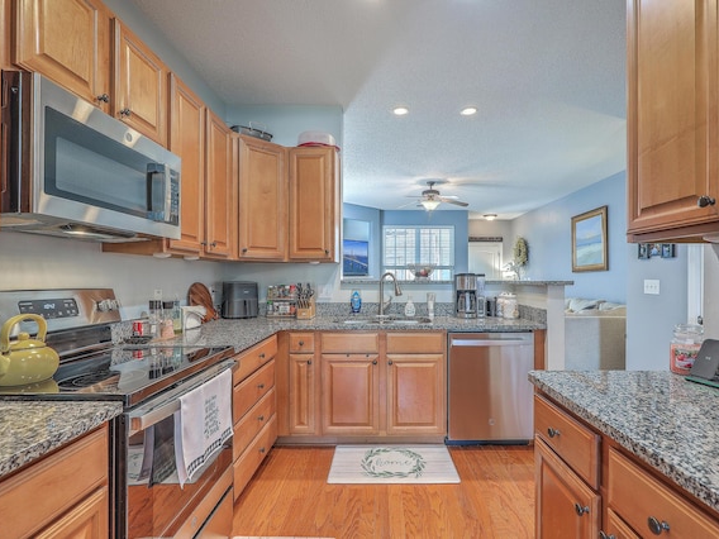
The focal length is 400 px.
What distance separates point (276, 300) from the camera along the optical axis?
10.4ft

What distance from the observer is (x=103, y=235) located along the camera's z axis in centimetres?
173

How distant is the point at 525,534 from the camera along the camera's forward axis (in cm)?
180

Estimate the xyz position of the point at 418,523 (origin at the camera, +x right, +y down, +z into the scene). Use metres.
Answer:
(0.29, 1.23, 1.92)

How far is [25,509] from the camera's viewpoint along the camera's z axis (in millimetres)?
797

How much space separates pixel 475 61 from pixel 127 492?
274 centimetres

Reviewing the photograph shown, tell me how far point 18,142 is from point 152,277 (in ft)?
4.34

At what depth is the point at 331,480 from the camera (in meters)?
2.31

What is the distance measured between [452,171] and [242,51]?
328 cm

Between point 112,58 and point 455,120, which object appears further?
point 455,120

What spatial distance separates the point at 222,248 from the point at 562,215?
5.88 meters

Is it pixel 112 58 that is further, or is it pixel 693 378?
pixel 112 58

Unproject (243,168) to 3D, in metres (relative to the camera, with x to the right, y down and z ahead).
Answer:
(-0.81, -0.70, 2.81)

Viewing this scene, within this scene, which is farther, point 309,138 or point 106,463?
point 309,138

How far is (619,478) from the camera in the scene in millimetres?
879

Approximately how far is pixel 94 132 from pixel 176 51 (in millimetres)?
1417

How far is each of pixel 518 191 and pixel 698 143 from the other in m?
5.64

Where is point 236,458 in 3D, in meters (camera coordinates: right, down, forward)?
(-0.60, 0.93, 1.98)

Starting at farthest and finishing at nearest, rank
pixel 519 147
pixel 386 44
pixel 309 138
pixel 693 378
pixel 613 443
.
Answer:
pixel 519 147, pixel 309 138, pixel 386 44, pixel 693 378, pixel 613 443

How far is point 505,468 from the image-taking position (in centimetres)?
241

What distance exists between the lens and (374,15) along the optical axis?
210 cm

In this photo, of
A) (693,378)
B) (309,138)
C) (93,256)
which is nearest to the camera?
(693,378)

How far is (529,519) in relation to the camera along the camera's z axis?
192 cm
